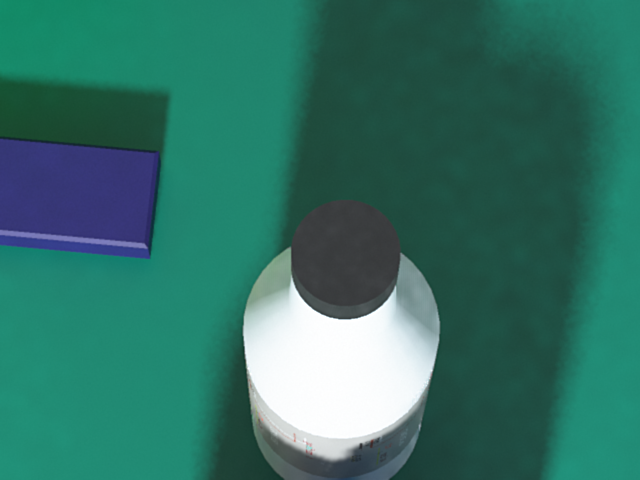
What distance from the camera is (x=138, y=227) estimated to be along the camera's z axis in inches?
38.02

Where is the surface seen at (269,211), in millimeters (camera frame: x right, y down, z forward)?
(-18, -10, 986)

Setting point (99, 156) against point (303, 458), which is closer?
point (303, 458)

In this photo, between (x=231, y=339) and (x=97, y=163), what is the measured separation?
79 mm

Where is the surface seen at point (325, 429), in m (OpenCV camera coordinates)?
(0.002, 0.058, 0.837)

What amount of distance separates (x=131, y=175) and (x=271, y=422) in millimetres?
136

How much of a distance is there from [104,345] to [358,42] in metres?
0.146

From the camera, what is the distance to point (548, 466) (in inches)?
37.93

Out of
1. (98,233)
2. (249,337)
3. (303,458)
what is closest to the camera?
(249,337)

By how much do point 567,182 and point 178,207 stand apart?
0.141m

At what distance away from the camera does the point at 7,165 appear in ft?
3.186

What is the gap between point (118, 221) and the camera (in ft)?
3.170

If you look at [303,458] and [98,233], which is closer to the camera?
[303,458]

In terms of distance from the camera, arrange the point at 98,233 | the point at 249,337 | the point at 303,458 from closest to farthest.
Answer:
the point at 249,337, the point at 303,458, the point at 98,233

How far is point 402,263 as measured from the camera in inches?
32.44

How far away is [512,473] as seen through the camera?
0.963m

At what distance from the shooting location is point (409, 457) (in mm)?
964

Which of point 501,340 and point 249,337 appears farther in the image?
point 501,340

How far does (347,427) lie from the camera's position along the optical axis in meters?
0.832

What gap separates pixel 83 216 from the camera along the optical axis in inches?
38.06

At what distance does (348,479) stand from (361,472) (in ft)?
0.036

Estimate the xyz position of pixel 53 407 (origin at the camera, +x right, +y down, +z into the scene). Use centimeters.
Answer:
(-9.4, 5.9, 96.8)

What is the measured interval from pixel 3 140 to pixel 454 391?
7.24 inches
